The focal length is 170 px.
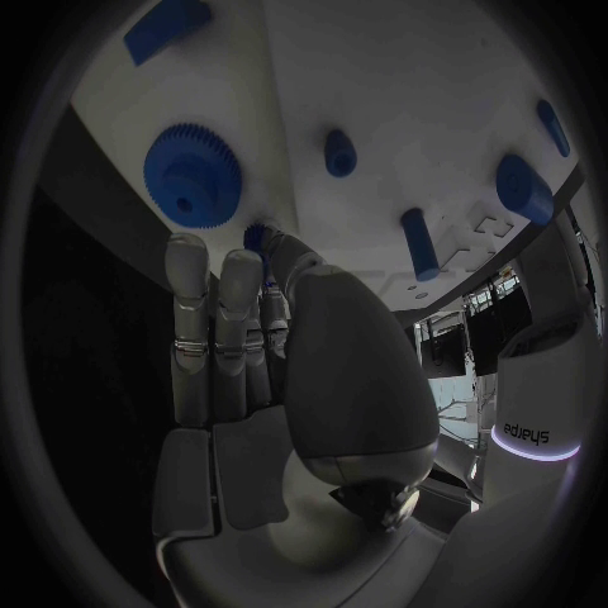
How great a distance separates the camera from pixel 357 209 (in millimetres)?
99

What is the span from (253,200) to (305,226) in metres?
0.039

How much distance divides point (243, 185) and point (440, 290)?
31.4 cm

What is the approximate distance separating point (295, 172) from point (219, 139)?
0.143ft

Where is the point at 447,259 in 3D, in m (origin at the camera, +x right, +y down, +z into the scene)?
(0.147, -0.036, 0.130)

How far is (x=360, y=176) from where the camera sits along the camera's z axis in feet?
0.256

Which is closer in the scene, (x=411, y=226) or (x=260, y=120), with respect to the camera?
(x=260, y=120)

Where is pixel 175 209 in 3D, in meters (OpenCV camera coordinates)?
(-0.076, -0.046, 0.080)

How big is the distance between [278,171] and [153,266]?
194 mm

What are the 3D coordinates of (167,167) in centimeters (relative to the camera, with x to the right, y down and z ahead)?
(-7.0, -5.8, 6.2)

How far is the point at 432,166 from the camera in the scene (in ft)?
0.213

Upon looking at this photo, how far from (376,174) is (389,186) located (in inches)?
0.46

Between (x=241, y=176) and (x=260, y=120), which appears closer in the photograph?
(x=260, y=120)

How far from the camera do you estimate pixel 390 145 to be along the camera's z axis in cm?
6.1

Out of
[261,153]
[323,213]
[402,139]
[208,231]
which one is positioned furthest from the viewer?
[208,231]

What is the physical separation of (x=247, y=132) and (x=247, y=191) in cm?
3.5

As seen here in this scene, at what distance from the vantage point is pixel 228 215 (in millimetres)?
100

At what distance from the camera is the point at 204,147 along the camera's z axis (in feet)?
0.200

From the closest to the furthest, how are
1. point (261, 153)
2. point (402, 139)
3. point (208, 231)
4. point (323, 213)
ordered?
point (402, 139)
point (261, 153)
point (323, 213)
point (208, 231)

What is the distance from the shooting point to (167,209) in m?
0.081

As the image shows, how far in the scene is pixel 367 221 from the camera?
107 millimetres

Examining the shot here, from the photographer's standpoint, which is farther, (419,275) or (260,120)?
(419,275)

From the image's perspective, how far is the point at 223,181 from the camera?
0.258 ft
